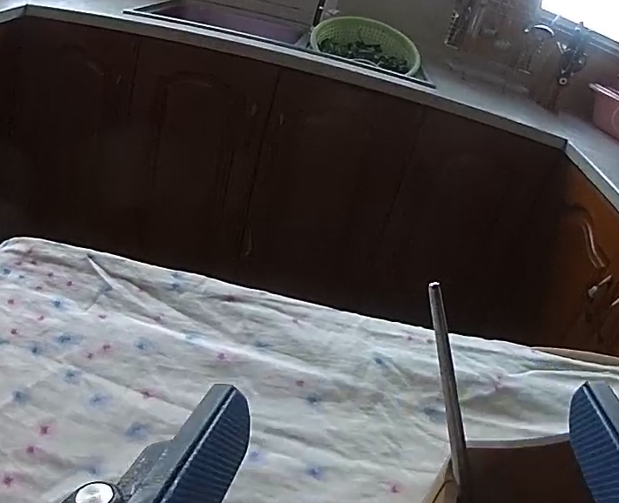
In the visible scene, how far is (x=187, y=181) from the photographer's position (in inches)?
52.82

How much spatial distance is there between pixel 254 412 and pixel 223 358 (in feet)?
0.176

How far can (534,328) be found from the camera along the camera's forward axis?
115.4 cm

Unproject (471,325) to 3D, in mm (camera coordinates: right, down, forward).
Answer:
(455, 213, 1467)

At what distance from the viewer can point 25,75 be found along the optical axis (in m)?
1.217

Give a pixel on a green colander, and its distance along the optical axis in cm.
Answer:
(364, 45), 142.8 cm

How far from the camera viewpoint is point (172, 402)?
1.160 feet

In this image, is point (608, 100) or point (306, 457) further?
point (608, 100)

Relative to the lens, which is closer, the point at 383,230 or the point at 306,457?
the point at 306,457

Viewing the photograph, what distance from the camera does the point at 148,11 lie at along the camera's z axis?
127.4 cm

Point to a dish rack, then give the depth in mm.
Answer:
(509,26), 1415 mm

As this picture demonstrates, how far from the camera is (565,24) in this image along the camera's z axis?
139.4cm

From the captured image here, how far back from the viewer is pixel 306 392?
1.278 feet

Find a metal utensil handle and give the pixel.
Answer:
(448,383)

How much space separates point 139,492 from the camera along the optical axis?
8.0 cm

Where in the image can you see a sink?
(220, 17)

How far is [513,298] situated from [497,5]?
0.859 m

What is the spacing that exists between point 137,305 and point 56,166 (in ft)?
3.634

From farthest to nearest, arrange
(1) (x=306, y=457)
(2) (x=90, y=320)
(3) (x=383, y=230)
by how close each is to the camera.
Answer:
(3) (x=383, y=230) → (2) (x=90, y=320) → (1) (x=306, y=457)

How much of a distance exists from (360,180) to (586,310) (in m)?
0.613

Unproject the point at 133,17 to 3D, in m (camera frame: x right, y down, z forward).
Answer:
(-0.444, -0.553, 1.169)
